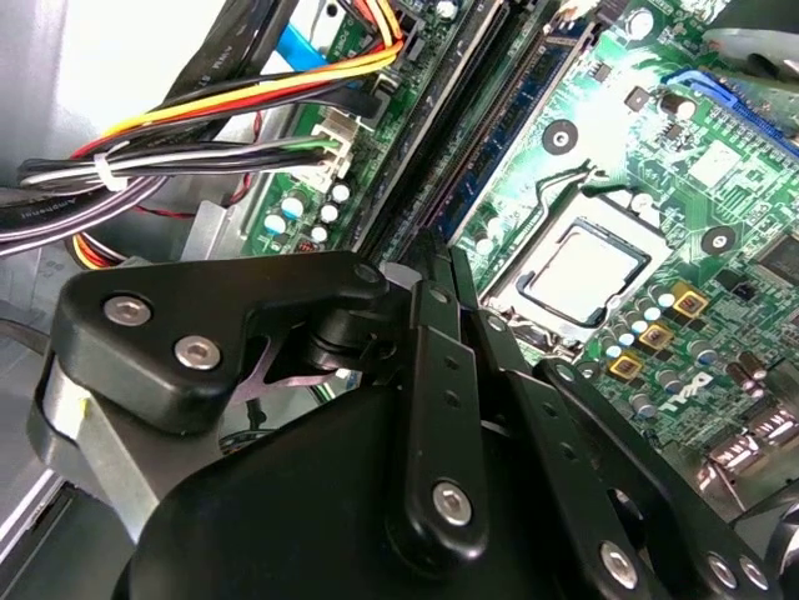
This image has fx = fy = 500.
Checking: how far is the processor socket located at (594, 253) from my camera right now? 183 mm
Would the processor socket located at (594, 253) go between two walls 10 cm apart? yes
